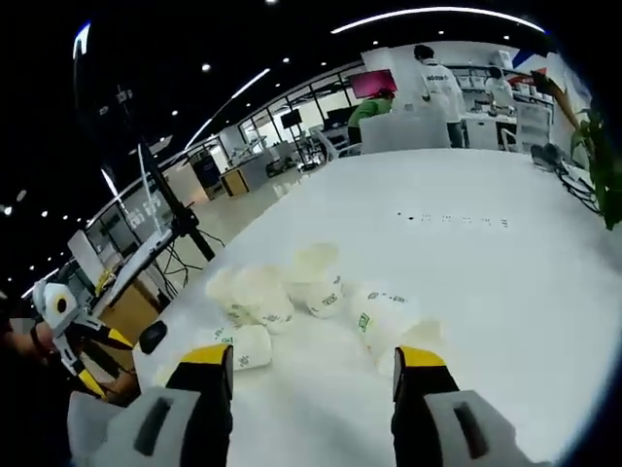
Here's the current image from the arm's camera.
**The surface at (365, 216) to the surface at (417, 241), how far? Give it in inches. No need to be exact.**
about 6 inches

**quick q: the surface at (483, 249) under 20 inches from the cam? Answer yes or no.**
yes

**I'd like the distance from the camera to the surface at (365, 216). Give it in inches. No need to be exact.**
about 18 inches

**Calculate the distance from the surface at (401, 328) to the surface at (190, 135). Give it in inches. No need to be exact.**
about 249 inches

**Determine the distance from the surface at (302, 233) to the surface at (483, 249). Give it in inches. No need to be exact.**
about 15 inches

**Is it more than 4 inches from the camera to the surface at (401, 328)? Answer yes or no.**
yes

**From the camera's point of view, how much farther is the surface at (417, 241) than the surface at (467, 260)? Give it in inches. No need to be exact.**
about 3 inches

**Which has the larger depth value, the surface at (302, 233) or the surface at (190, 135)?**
the surface at (190, 135)

